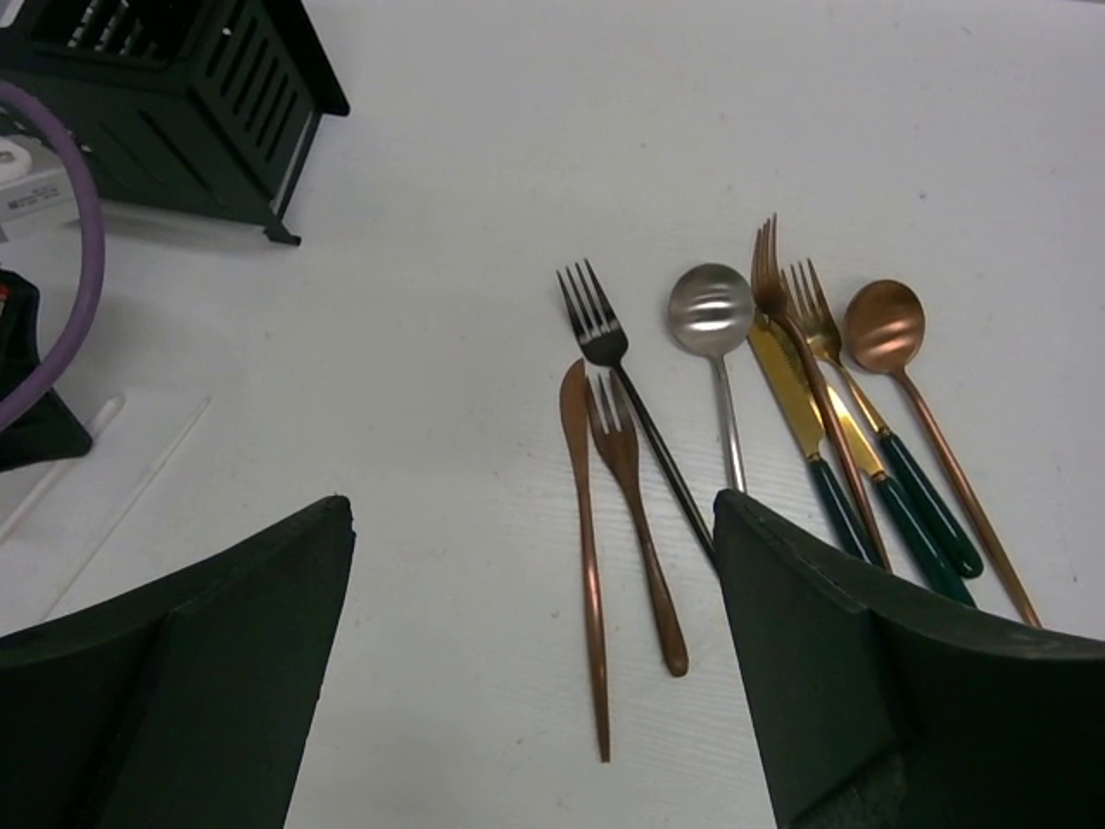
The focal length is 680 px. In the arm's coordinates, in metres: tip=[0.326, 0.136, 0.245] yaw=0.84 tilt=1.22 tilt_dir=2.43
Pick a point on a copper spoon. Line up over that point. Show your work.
Copper spoon: pixel (884, 318)
Spot straight below the gripper: (569, 600)
Offset right in the image ≈ 0.177 m
Offset up in the image ≈ 0.144 m
Image right, in the arm's axes = (cos(yaw), sin(yaw)) = (cos(0.84), sin(0.84)) = (0.667, 0.745)
Image up, in the arm's axes = (-sin(yaw), cos(yaw)) = (-0.745, 0.667)
Move = offset right × image right + offset up × image up = 0.177 × (0.667, 0.745) + 0.144 × (-0.745, 0.667) = (0.011, 0.228) m
Target = tip + move = (0.326, 0.136) + (0.011, 0.228) = (0.337, 0.364) m
Distance to move = √(0.011² + 0.228²) = 0.228 m
Lined up already (within 0.02 m)? 0.228 ≥ 0.02, so no
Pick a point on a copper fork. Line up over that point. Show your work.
Copper fork: pixel (612, 423)
Spot straight below the gripper: (569, 600)
Offset right in the image ≈ 0.026 m
Offset up in the image ≈ 0.094 m
Image right, in the arm's axes = (cos(yaw), sin(yaw)) = (cos(0.84), sin(0.84)) = (0.667, 0.745)
Image up, in the arm's axes = (-sin(yaw), cos(yaw)) = (-0.745, 0.667)
Move = offset right × image right + offset up × image up = 0.026 × (0.667, 0.745) + 0.094 × (-0.745, 0.667) = (-0.053, 0.082) m
Target = tip + move = (0.326, 0.136) + (-0.053, 0.082) = (0.273, 0.218) m
Distance to move = √((-0.053)² + 0.082²) = 0.098 m
Lined up already (within 0.02 m)? 0.098 ≥ 0.02, so no
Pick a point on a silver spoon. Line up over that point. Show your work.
Silver spoon: pixel (712, 306)
Spot straight below the gripper: (569, 600)
Offset right in the image ≈ 0.083 m
Offset up in the image ≈ 0.153 m
Image right, in the arm's axes = (cos(yaw), sin(yaw)) = (cos(0.84), sin(0.84)) = (0.667, 0.745)
Image up, in the arm's axes = (-sin(yaw), cos(yaw)) = (-0.745, 0.667)
Move = offset right × image right + offset up × image up = 0.083 × (0.667, 0.745) + 0.153 × (-0.745, 0.667) = (-0.059, 0.164) m
Target = tip + move = (0.326, 0.136) + (-0.059, 0.164) = (0.267, 0.300) m
Distance to move = √((-0.059)² + 0.164²) = 0.174 m
Lined up already (within 0.02 m)? 0.174 ≥ 0.02, so no
